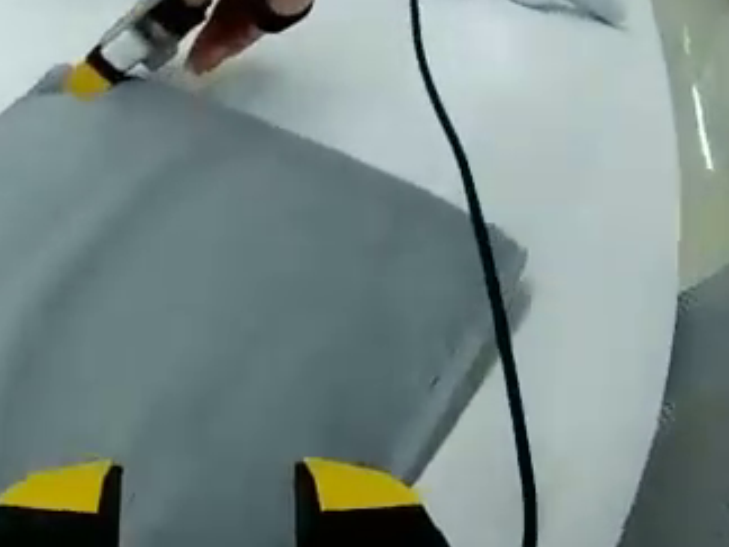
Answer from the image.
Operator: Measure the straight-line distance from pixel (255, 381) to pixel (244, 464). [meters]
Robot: About 0.03 m, straight-line.
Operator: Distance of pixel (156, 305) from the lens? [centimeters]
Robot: Its depth is about 19 cm.
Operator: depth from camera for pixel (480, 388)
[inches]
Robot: 7 in from the camera.
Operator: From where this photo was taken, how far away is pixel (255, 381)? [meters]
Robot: Its depth is about 0.17 m.
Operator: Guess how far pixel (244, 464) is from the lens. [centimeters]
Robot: I'd estimate 15 cm.
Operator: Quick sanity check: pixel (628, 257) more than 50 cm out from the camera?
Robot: No.
